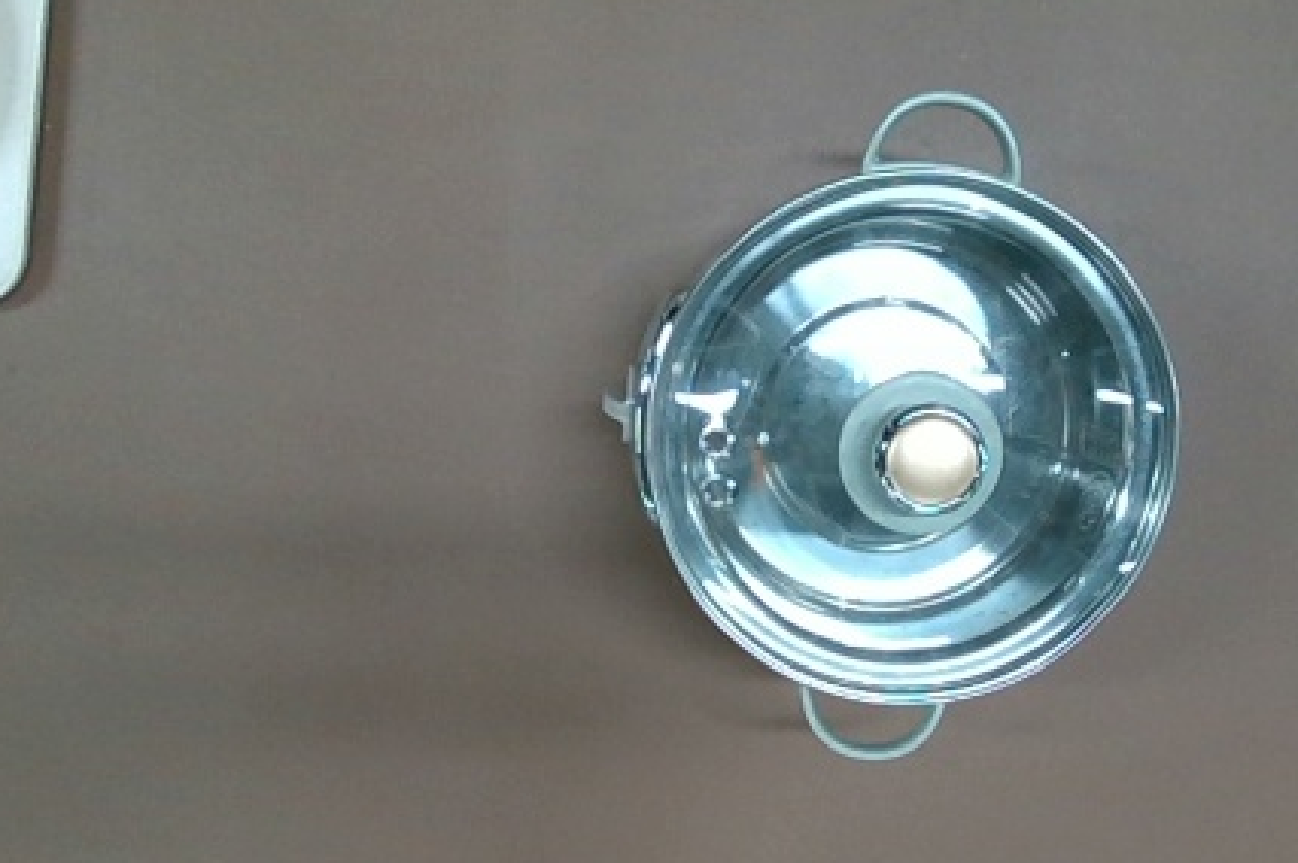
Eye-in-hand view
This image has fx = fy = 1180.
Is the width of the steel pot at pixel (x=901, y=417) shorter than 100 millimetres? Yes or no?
no
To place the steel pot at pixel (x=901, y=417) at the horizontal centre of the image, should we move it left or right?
left
